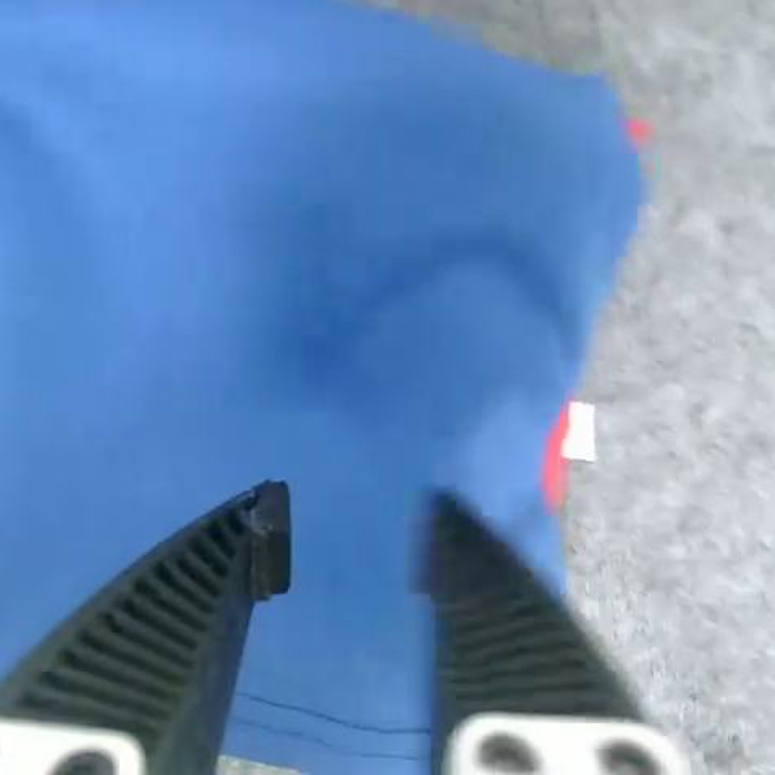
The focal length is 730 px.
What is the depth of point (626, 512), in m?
0.21
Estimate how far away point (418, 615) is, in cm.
16.4
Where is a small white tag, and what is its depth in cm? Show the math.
Position in the image: (580, 442)
Endpoints: (578, 403), (578, 460)
Apparent span = 460 - 403 = 57 px
Actual span ≈ 1.6 cm
Distance from the camera = focal length * actual span / apparent span = 730 * 1.6 / 57 = 20.5 cm
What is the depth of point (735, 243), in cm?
20.4
